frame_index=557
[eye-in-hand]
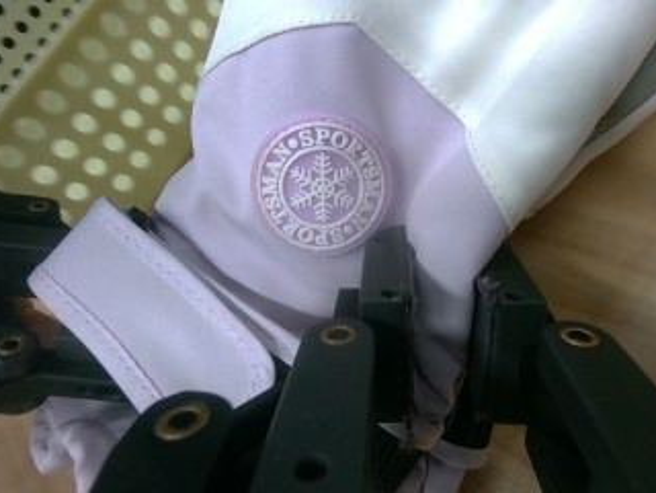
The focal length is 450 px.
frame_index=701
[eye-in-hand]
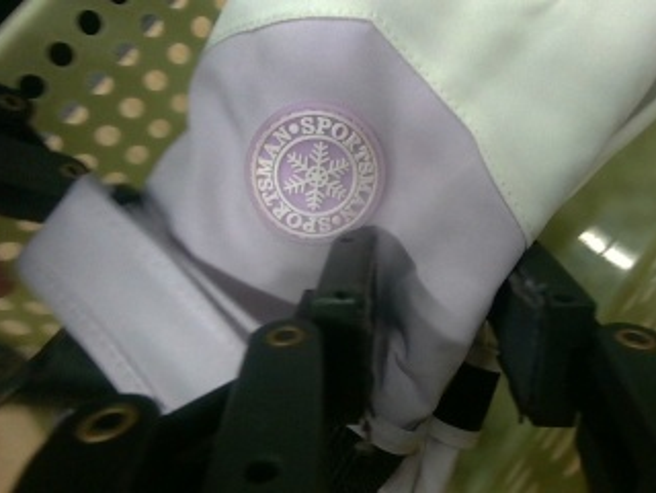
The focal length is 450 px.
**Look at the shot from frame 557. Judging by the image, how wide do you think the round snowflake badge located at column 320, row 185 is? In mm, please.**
27 mm

